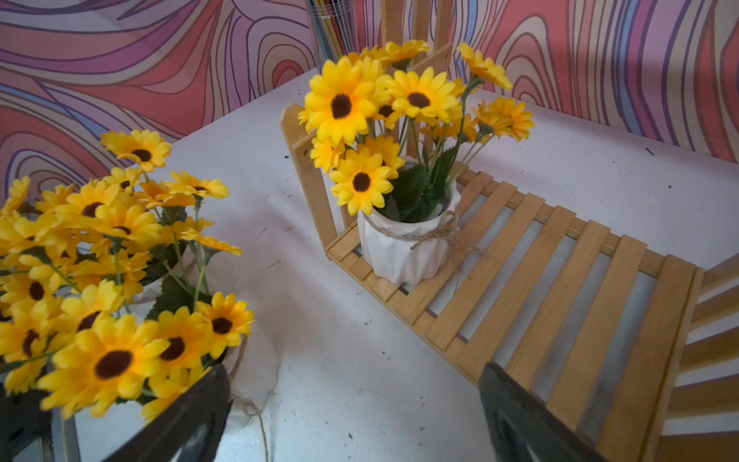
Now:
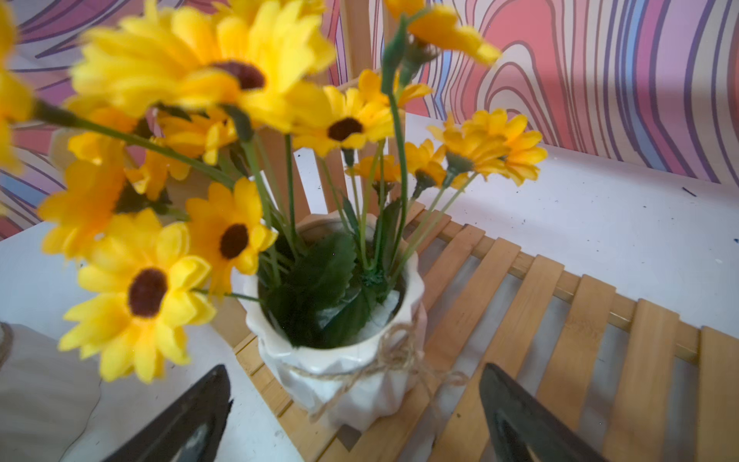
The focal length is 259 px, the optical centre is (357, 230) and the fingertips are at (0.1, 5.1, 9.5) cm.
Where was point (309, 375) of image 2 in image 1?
[401, 237]
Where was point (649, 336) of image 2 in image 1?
[588, 240]
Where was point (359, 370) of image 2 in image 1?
[428, 234]
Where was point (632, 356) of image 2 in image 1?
[575, 252]
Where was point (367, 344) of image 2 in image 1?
[433, 220]
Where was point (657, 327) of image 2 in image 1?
[595, 235]
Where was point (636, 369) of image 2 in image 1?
[575, 257]
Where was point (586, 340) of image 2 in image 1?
[549, 243]
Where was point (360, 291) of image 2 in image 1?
[424, 201]
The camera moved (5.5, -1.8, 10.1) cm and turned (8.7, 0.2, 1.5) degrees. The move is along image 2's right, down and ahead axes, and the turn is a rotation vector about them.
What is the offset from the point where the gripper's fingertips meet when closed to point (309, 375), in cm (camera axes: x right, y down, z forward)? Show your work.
Same point in image 1: (401, 237)
Lens distortion: small
Without the rotation = (401, 237) rotated by (-8.7, -0.2, -1.5) degrees = (401, 276)
Parallax in y = 276 − 375 = -99 px
Pixels from centre = 276 − 230 = 46 px
Depth = (focal length × move down − pixels from centre × move ahead) / parallax = (259 × (-1.8) − 46 × 10.1) / (-99) = (-466.2 − 464.6) / (-99) = -930.8 / (-99) = 9.4 cm
Right of the camera ≈ -1.7 cm
Down from the camera ≈ 4.9 cm
From the fingertips = (right, down, depth) − fingertips = (-1.7, 4.9, 9.4) − (0.1, 5.1, 9.5) = (-1.8, -0.2, -0.1) cm
Would closing now pinch that exact spot? yes
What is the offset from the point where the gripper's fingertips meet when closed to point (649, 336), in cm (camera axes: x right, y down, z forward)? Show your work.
Same point in image 1: (588, 240)
Lens distortion: small, but non-square pixels can throw off triangulation
Estimated depth ≈ 16.5 cm
Right of the camera ≈ 18.7 cm
Down from the camera ≈ 6.3 cm
From the fingertips = (right, down, depth) − fingertips = (18.7, 6.3, 16.5) − (0.1, 5.1, 9.5) = (18.6, 1.2, 7.0) cm
Would closing now pinch that exact spot? no
